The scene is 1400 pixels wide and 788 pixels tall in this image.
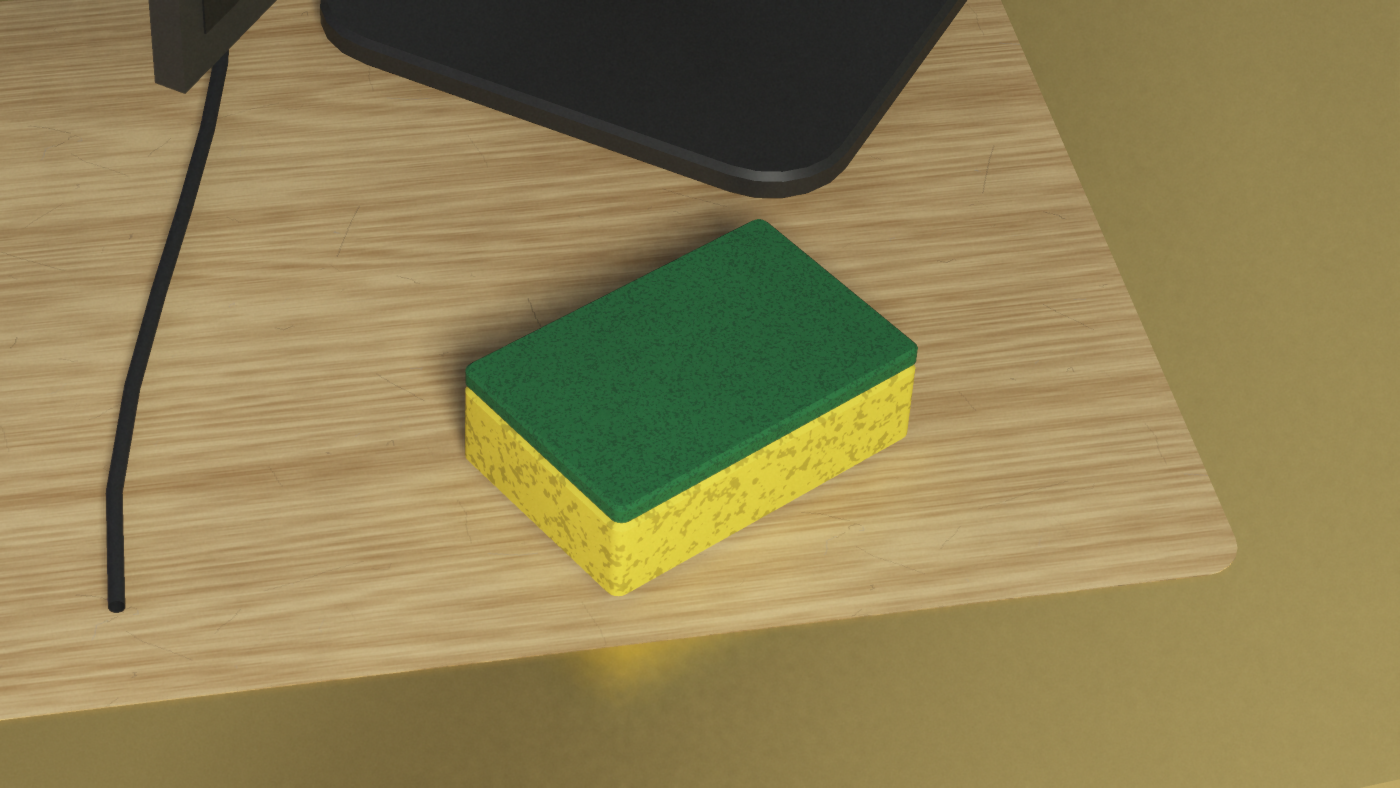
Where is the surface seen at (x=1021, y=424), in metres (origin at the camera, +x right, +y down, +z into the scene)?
(0.086, 0.008, 0.917)

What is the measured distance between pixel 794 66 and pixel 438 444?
0.592 ft

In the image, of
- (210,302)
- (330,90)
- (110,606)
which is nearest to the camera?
(110,606)

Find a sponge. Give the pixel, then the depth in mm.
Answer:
(687,404), 868 mm

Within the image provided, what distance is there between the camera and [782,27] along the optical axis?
3.347 ft

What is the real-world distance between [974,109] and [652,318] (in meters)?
0.167

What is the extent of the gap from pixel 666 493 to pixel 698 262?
0.277 feet

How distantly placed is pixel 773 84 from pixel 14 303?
0.228 meters

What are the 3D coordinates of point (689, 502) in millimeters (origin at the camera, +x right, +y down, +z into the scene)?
(-3, 27, 857)

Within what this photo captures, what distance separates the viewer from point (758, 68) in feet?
3.299

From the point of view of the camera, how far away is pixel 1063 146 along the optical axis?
39.45 inches

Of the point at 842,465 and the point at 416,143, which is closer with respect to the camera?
the point at 842,465

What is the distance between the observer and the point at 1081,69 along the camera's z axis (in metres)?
1.029

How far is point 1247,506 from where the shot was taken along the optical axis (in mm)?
899

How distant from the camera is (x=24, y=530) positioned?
871mm

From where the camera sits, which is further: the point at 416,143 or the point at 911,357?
the point at 416,143

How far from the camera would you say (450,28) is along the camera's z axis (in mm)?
1012

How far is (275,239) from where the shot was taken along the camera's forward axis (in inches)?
37.62
